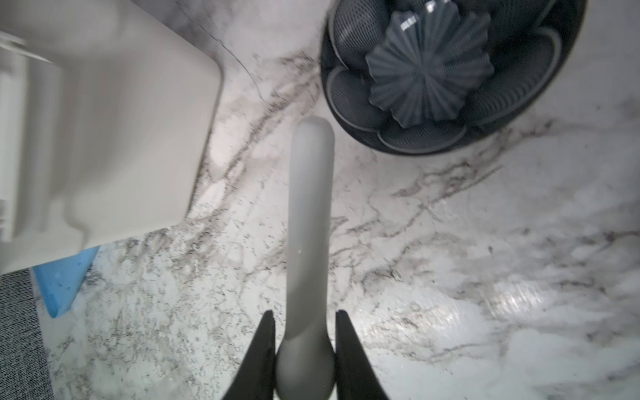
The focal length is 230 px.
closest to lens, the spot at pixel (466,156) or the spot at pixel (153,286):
spot at pixel (466,156)
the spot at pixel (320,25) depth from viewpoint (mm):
197
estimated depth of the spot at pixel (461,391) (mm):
169
